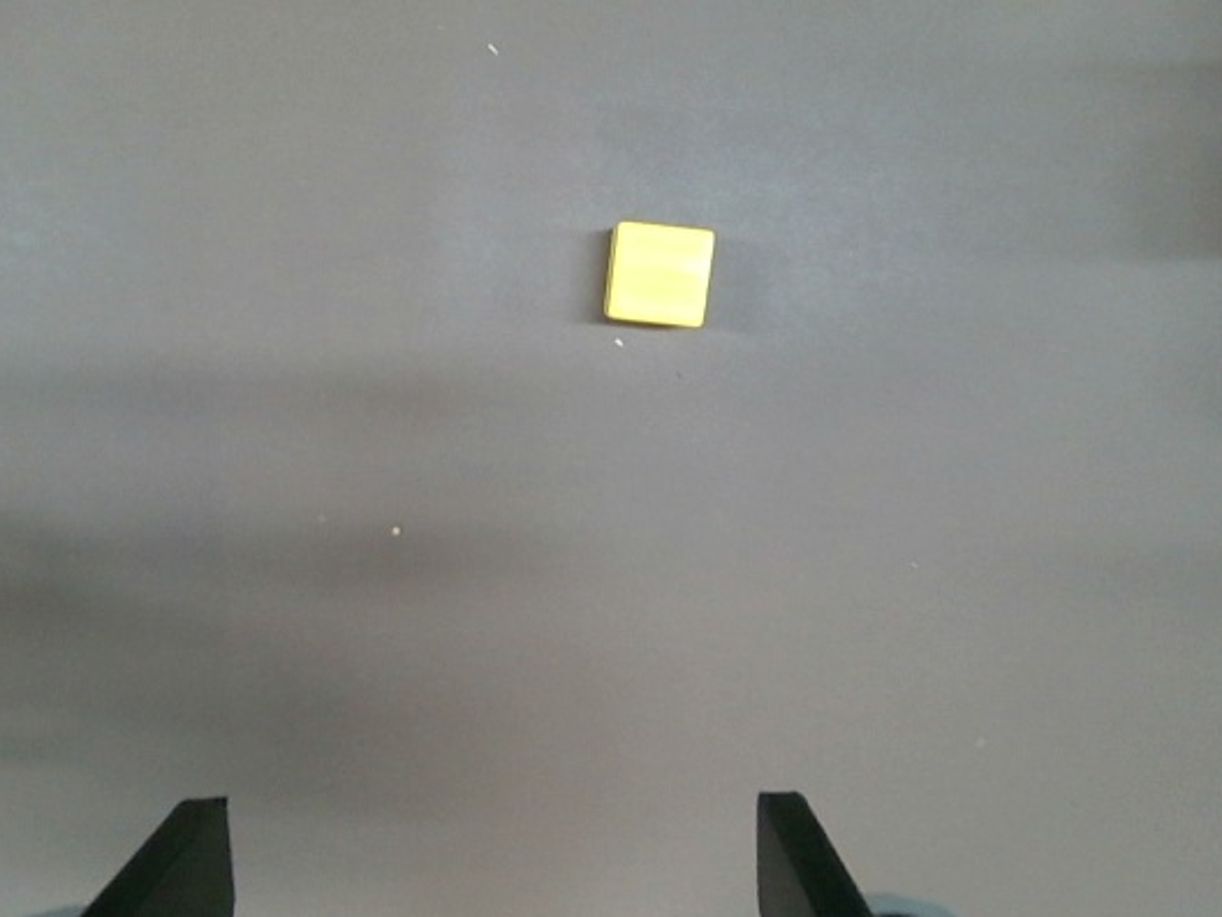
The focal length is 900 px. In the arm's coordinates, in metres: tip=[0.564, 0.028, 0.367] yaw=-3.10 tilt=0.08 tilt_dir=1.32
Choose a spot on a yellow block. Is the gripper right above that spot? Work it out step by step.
Yellow block: at (658, 262)
Going straight down, the gripper lands at: (544, 464)
Gap right in the image: about 0.062 m
Gap up in the image: about 0.113 m
Image right, in the arm's axes = (cos(yaw), sin(yaw)) = (cos(-3.10), sin(-3.10)) = (-0.999, -0.042)
Image up, in the arm's axes = (-sin(yaw), cos(yaw)) = (0.042, -0.999)
Move = gap right * image right + gap up * image up = 0.062 * (-0.999, -0.042) + 0.113 * (0.042, -0.999) = (-0.057, -0.115) m
Target = tip + move = (0.564, 0.028) + (-0.057, -0.115) = (0.507, -0.087) m
Distance to move = sqrt((-0.057)^2 + (-0.115)^2) = 0.128 m
Lined up (within 0.02 m)? 0.128 >= 0.02, so no
